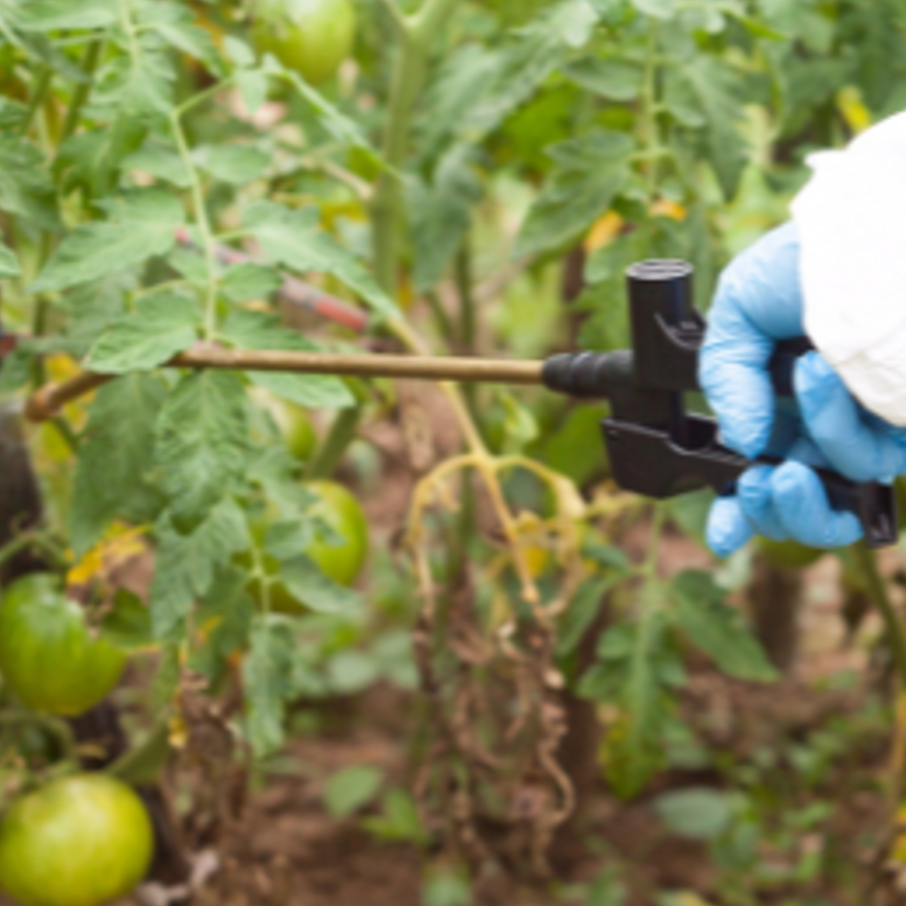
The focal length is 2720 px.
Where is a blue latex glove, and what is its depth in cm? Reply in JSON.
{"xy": [792, 425], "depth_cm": 100.8}
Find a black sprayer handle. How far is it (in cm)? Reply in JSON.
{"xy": [662, 414], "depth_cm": 99.4}
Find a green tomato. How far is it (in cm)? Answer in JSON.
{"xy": [75, 848], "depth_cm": 115.3}
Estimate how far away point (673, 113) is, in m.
1.203
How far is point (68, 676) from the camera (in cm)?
114.3
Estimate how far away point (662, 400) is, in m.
0.991
